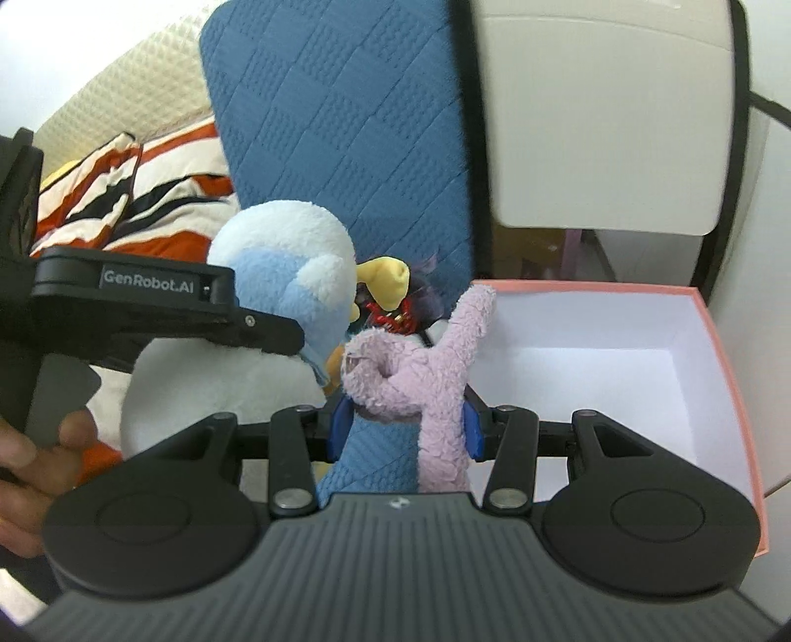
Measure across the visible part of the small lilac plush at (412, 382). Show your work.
True size ≈ 4.0 cm
Edge pixels: (342, 372), (463, 390)
Apparent size = sqrt((463 - 342)^2 + (390 - 372)^2) = 122 px
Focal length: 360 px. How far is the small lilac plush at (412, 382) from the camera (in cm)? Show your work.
Distance = focal length * true size / apparent size = 360 * 4.0 / 122 = 11.8 cm
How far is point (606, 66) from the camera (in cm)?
24.7
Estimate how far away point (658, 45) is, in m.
0.212
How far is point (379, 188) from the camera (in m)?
0.416
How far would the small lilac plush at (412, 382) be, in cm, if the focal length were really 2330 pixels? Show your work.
Distance = focal length * true size / apparent size = 2330 * 4.0 / 122 = 76.4 cm
